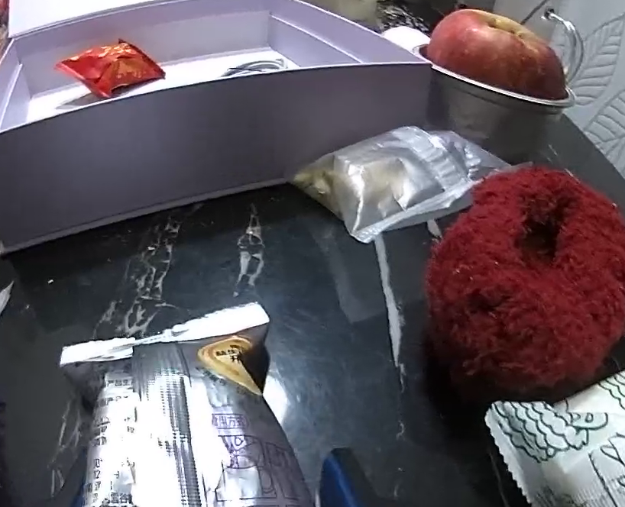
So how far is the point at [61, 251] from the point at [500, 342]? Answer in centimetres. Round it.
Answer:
17 cm
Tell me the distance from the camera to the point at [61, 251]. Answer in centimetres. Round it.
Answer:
18 cm
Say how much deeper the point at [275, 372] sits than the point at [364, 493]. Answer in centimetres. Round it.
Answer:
6 cm
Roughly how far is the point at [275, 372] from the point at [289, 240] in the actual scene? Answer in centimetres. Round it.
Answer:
7 cm
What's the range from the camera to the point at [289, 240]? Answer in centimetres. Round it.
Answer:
20 cm
